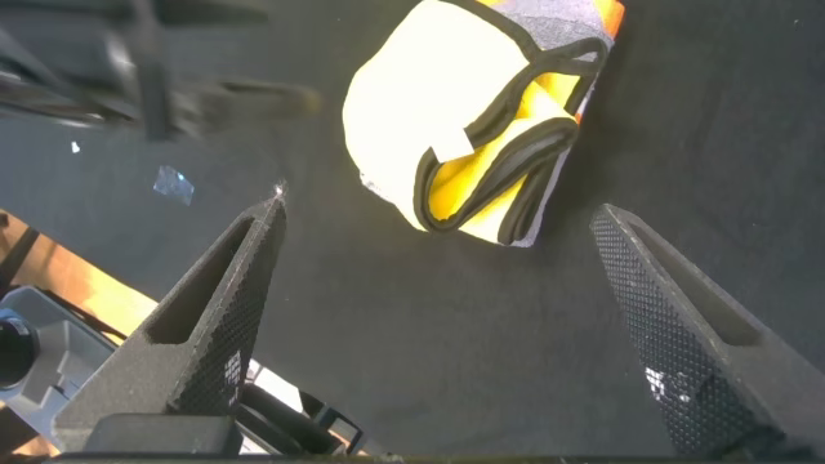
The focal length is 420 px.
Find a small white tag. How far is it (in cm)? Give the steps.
Location: (451, 143)
Opposite edges: (433, 149), (467, 139)
Size in pixels = sqrt((467 - 433)^2 + (149 - 139)^2) = 35 px
Actual size ≈ 2.4 cm
Depth = focal length * actual size / size in pixels = 420 * 2.4 / 35 = 28.8 cm
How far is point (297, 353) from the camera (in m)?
0.46
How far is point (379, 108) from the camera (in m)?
0.29
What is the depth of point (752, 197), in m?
0.32
